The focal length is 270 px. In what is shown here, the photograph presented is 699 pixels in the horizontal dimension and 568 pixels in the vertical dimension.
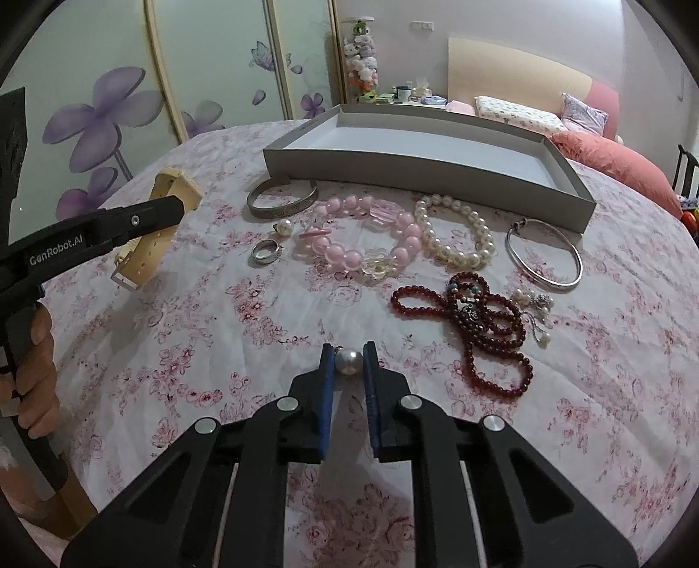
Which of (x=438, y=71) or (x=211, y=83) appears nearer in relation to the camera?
(x=211, y=83)

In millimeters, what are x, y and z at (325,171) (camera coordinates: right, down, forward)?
(-22, -106, 238)

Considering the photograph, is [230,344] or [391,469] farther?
[230,344]

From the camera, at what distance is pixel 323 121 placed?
0.337m

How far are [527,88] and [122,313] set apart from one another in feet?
7.701

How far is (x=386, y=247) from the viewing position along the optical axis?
0.178 meters

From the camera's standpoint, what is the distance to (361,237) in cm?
18.8

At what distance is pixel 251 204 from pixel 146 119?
86.8 centimetres

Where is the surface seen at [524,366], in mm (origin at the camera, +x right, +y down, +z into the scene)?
(90, 42, 112)

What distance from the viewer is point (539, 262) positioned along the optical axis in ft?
0.516

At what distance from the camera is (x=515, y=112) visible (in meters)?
1.221

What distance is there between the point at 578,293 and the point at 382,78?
228.6cm

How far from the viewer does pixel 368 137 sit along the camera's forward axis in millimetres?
328

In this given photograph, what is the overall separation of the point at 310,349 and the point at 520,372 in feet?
0.360

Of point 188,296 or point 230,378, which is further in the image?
point 188,296

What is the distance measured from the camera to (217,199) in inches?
9.98

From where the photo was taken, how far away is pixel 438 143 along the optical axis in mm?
302

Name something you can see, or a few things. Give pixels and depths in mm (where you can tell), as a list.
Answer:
- chunky pink bead bracelet (363, 244)
- white pearl bracelet (459, 236)
- round silver-white pearl earring (347, 361): 122 mm
- dark red bead strand (481, 319)
- pink floral worktop cloth (175, 349): 138 mm
